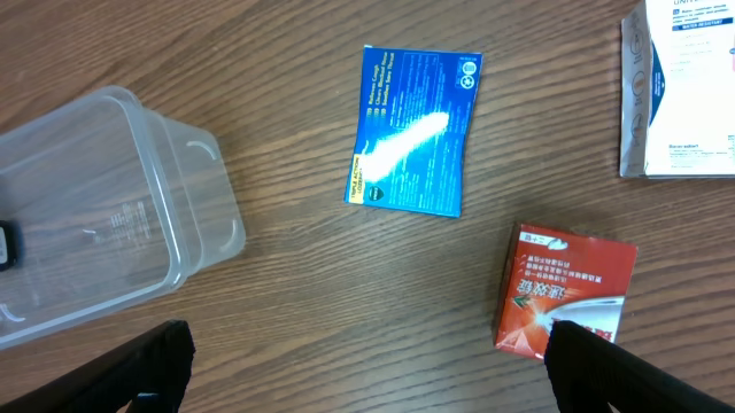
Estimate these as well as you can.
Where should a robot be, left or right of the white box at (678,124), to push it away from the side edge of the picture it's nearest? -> right
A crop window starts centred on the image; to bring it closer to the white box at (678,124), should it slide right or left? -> right
